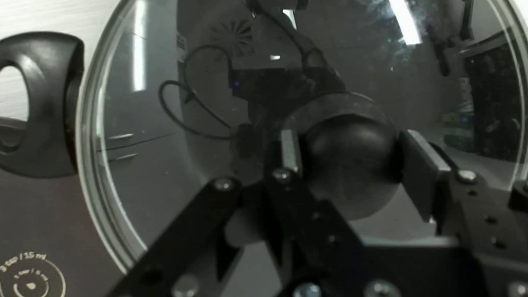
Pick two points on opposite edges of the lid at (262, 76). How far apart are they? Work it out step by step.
Actual span ≈ 24.8 cm
Edges: (78, 116), (521, 22)
Apparent span = √((521 − 78)² + (116 − 22)²) = 453 px
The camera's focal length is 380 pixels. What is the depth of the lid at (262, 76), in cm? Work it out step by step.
Depth = focal length × actual span / apparent span = 380 × 24.8 / 453 = 20.8 cm
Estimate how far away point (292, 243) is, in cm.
10.0
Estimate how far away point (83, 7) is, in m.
0.299
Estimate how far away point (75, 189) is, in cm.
32.0
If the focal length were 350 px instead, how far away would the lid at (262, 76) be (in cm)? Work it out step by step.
Depth = focal length × actual span / apparent span = 350 × 24.8 / 453 = 19.2 cm
